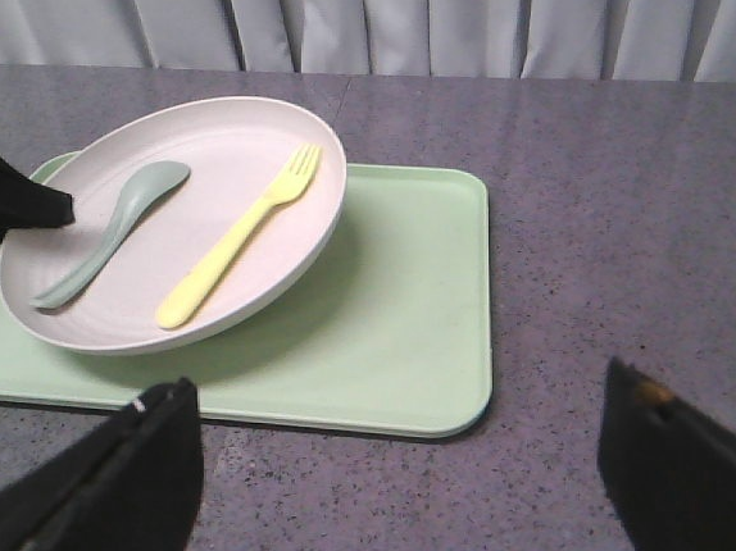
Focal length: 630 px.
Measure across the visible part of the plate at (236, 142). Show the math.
Real size ≈ 22.8 cm
Edge pixels: (8, 311), (340, 145)
Apparent size = √((340 - 8)² + (311 - 145)²) = 371 px
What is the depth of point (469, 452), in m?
0.331
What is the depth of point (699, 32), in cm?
68.4
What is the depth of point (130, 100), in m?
0.686
